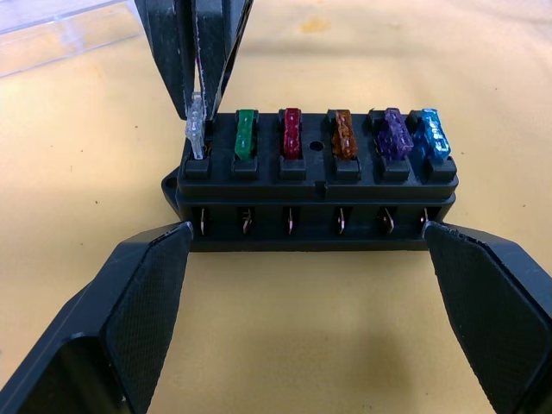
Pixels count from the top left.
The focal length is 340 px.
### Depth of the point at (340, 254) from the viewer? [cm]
12.4 cm

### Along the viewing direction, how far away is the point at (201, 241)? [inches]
4.7 in

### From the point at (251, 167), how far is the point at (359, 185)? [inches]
1.4 in

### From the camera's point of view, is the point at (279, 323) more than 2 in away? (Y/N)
Y

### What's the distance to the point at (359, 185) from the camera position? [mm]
109 mm

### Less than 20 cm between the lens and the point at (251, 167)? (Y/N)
Y

